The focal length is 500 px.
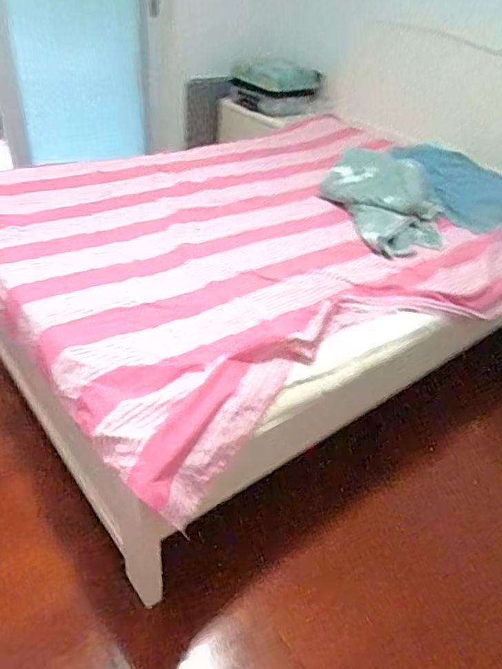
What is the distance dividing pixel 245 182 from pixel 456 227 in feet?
2.596

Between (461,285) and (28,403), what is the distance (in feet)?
4.613

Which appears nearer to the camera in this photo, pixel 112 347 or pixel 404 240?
pixel 112 347

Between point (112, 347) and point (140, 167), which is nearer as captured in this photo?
point (112, 347)

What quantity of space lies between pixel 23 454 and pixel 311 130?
66.80 inches

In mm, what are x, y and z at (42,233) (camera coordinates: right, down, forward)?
(-668, -324, 1608)

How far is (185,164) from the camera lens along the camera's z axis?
195.4 centimetres

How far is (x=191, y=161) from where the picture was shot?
1.947 meters

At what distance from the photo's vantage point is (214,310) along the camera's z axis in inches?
51.78

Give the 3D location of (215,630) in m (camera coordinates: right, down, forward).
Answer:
(-0.085, 0.710, 1.206)

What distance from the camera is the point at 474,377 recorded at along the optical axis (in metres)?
2.110

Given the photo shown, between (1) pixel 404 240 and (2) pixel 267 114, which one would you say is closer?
(1) pixel 404 240

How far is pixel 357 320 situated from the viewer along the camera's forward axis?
1.348 meters

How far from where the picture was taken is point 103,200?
1732mm

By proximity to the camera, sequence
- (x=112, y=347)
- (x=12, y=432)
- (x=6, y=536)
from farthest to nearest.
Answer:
(x=12, y=432)
(x=6, y=536)
(x=112, y=347)

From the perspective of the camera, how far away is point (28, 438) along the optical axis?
159.8cm

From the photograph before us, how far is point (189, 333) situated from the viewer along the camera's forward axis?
4.073ft

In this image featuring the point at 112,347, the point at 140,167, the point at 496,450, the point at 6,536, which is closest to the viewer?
the point at 112,347

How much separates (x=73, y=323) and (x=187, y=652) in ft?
2.688

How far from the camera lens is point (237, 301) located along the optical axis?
1355 millimetres

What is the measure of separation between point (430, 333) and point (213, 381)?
0.670m

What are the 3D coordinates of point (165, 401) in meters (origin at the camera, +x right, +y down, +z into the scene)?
(-0.176, 0.138, 1.028)

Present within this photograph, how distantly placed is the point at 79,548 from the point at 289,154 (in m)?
1.623
